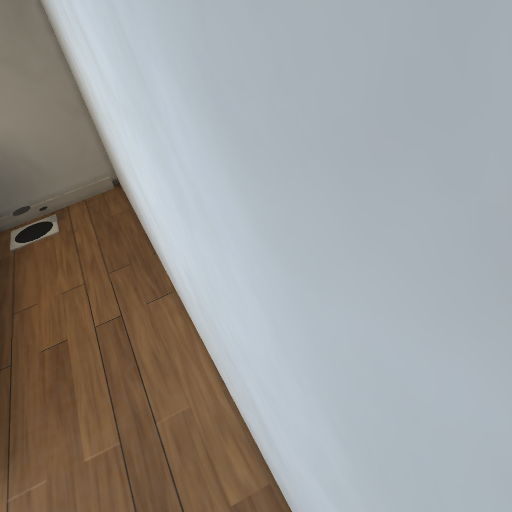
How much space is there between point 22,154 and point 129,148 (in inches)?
92.86

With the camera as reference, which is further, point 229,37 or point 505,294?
point 229,37

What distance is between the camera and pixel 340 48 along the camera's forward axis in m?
0.156

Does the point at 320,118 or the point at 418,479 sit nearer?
the point at 320,118

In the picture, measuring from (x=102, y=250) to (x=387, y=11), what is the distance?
275.5 cm

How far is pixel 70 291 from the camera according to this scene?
2.433 metres

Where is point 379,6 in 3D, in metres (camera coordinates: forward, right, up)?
(0.131, 0.035, 0.071)

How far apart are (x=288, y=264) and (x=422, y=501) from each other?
0.542 feet

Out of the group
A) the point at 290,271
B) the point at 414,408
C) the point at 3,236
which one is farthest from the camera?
the point at 3,236

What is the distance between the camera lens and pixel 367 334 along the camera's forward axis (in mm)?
240

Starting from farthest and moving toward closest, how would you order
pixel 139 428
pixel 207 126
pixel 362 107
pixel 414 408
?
pixel 139 428 > pixel 207 126 > pixel 414 408 > pixel 362 107

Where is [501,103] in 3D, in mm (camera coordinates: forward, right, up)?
(107, 57, 36)

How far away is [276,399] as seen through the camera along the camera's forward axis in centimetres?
64.4

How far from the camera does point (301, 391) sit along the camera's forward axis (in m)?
0.460

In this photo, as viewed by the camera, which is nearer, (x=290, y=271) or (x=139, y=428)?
(x=290, y=271)

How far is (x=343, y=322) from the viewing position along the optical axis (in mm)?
266

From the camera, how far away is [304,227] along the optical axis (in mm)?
259

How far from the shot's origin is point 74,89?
3089 mm

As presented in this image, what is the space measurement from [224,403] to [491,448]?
1.535 m

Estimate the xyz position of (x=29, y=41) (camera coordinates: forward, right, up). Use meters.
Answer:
(2.864, -1.419, 1.344)

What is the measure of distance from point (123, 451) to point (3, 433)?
0.541 meters

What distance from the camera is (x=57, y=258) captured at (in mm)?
2757

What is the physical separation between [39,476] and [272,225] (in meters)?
1.638
